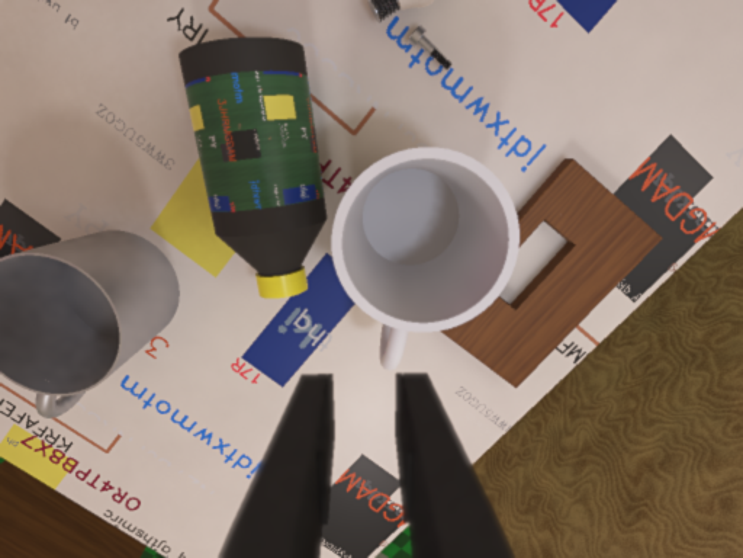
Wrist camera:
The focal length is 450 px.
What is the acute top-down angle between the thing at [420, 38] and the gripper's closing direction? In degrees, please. Approximately 41°.
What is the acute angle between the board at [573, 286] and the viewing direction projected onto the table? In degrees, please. Approximately 36°.
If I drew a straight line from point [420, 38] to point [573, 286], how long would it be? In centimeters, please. Approximately 18 cm.
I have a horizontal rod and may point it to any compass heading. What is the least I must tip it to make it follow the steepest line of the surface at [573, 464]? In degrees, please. Approximately 90°.
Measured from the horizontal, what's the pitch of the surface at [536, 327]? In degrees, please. Approximately 0°.
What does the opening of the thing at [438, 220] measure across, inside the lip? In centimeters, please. Approximately 8 cm.
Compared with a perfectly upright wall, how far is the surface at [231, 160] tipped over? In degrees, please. Approximately 77°.
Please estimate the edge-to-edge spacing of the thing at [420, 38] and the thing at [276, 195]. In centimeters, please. Approximately 6 cm.
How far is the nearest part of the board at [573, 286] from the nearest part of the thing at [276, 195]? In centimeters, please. Approximately 9 cm.
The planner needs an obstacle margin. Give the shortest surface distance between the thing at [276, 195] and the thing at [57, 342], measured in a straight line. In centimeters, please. Approximately 5 cm.
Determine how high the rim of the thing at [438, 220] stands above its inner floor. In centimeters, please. Approximately 9 cm.
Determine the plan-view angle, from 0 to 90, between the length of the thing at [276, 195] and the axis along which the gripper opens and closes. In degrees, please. Approximately 84°.
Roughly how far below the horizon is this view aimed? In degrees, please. Approximately 74°.
